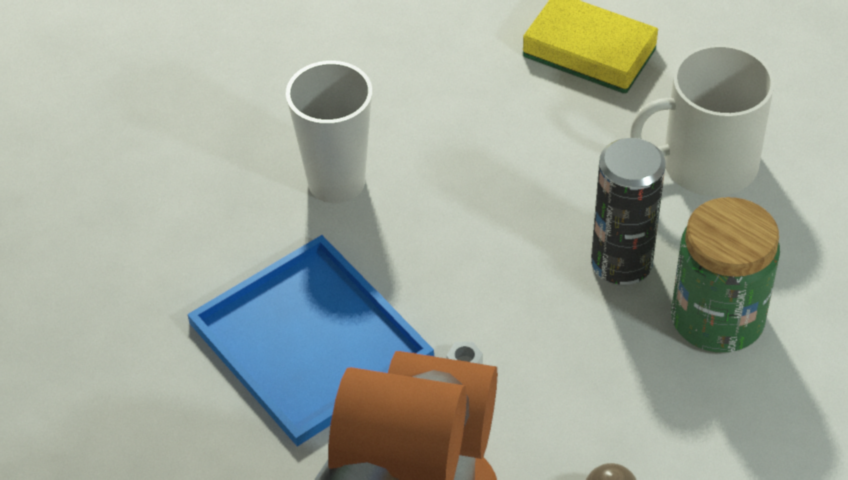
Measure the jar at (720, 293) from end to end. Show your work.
Physical size ≈ 12.9 cm
Opposite edges: (709, 350), (740, 198)
Size in the image = √((740 − 709)² + (350 − 198)²) = 155 px
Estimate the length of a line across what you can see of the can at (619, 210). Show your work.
Physical size ≈ 5.1 cm
Opposite edges: (595, 208), (658, 214)
Size in the image = √((658 − 595)² + (214 − 208)²) = 63 px
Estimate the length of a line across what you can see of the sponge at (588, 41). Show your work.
Physical size ≈ 11.3 cm
Opposite edges: (533, 21), (646, 62)
Size in the image = √((646 − 533)² + (62 − 21)²) = 120 px
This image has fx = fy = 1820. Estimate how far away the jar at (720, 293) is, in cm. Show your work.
Depth = focal length × physical size ÷ size in the image = 1820 × 12.9 ÷ 155 = 151.5 cm
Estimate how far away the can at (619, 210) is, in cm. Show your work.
Depth = focal length × physical size ÷ size in the image = 1820 × 5.1 ÷ 63 = 147.3 cm
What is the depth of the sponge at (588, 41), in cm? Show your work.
Depth = focal length × physical size ÷ size in the image = 1820 × 11.3 ÷ 120 = 171.4 cm
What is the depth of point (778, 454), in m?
1.430
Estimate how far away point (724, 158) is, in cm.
156.4
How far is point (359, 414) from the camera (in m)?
1.081
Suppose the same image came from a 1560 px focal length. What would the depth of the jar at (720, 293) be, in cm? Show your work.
Depth = focal length × physical size ÷ size in the image = 1560 × 12.9 ÷ 155 = 129.8 cm
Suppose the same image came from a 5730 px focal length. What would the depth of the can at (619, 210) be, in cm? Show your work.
Depth = focal length × physical size ÷ size in the image = 5730 × 5.1 ÷ 63 = 463.9 cm
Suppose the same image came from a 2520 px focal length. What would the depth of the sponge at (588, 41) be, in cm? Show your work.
Depth = focal length × physical size ÷ size in the image = 2520 × 11.3 ÷ 120 = 237.3 cm
